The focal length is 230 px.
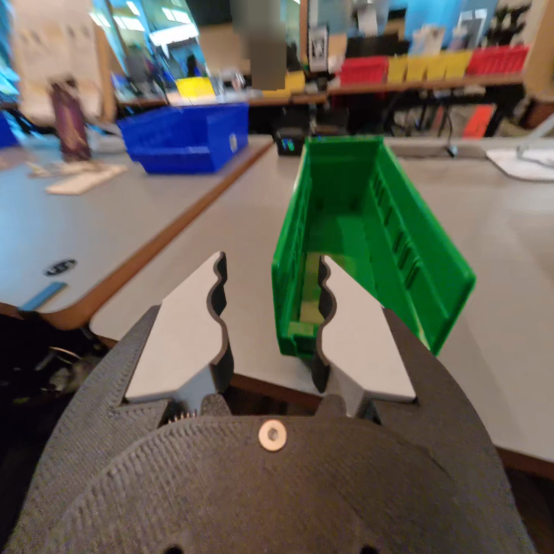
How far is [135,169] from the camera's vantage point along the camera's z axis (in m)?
0.591

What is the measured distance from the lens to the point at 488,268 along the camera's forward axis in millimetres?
263

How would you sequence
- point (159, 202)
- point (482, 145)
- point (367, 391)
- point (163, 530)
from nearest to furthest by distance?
point (163, 530)
point (367, 391)
point (159, 202)
point (482, 145)

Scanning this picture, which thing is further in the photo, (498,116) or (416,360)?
(498,116)

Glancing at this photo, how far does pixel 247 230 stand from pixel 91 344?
0.864 ft

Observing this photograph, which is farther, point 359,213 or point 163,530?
point 359,213

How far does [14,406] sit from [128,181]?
73.5cm

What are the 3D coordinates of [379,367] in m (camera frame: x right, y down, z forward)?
(0.030, 0.027, 0.069)

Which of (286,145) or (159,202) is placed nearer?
(159,202)

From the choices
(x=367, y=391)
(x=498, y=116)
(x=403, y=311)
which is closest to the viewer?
(x=367, y=391)

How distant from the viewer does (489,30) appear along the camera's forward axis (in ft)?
4.828

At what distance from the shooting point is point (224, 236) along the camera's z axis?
34.7cm

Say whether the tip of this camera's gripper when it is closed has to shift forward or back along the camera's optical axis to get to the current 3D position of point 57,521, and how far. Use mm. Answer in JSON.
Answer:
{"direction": "back", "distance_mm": 111}

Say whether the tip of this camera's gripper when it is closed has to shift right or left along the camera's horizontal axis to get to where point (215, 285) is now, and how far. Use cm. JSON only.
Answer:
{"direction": "left", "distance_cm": 2.7}

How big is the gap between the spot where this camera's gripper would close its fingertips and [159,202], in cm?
37.6

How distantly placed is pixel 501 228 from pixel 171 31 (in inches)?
85.84

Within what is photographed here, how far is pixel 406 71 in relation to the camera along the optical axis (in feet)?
4.507

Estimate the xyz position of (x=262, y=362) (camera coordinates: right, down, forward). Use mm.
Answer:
(-12, 72, 198)

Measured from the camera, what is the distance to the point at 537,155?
48.4 centimetres

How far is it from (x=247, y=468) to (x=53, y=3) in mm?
1118

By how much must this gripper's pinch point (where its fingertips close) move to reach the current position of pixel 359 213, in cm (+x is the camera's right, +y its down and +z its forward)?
(13.0, -8.5, 21.5)

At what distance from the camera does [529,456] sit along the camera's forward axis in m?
0.143

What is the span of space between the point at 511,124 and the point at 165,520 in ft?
17.380

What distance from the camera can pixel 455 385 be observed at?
0.211 feet

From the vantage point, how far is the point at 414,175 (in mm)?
470

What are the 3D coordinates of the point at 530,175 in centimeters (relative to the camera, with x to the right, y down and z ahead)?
(46.3, -18.5, 42.5)

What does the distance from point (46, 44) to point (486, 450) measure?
1.128 metres
